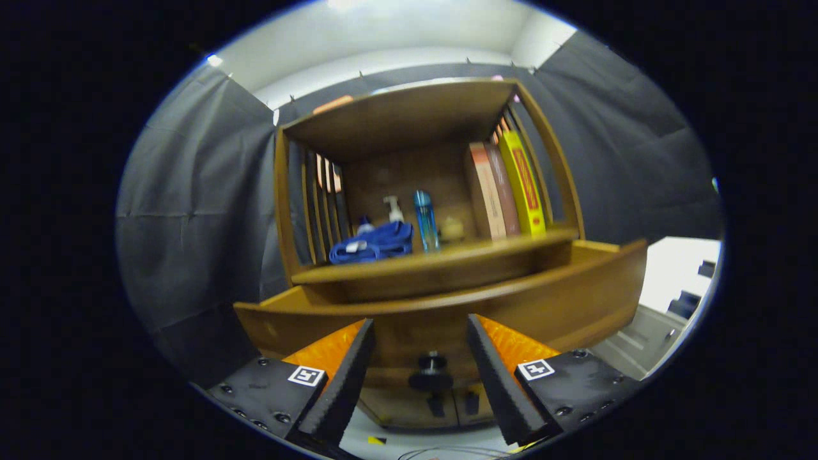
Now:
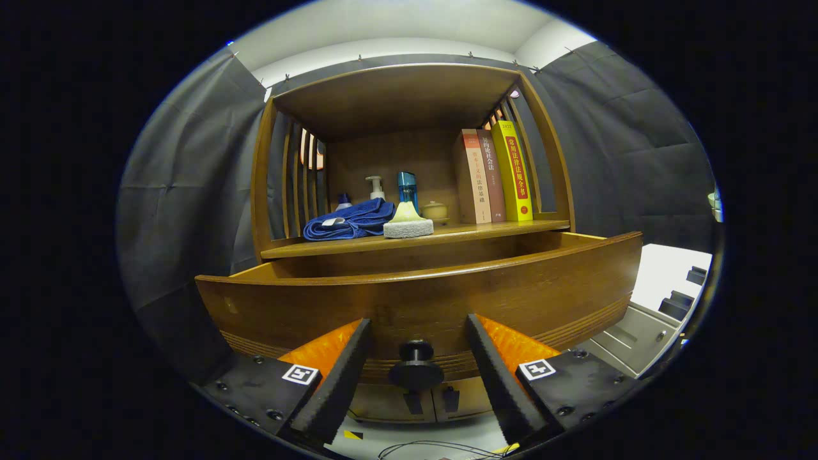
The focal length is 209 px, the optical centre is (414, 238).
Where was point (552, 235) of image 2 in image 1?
[563, 246]
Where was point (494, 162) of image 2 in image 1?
[504, 176]
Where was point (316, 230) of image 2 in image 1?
[340, 255]
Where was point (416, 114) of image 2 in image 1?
[424, 132]
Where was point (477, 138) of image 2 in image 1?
[484, 152]
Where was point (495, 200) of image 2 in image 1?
[508, 214]
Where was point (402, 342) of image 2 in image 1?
[420, 354]
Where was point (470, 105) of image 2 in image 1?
[474, 117]
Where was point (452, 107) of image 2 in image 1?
[457, 122]
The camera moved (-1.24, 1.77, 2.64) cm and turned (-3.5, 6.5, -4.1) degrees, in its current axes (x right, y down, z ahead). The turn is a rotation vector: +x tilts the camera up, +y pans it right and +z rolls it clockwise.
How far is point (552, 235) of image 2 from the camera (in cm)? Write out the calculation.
In image 1: (563, 246)
Lens distortion: too large to triangulate
Depth: about 32.3 cm
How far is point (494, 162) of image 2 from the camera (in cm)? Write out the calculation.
In image 1: (504, 176)
Lens distortion: too large to triangulate
Depth: about 48.1 cm
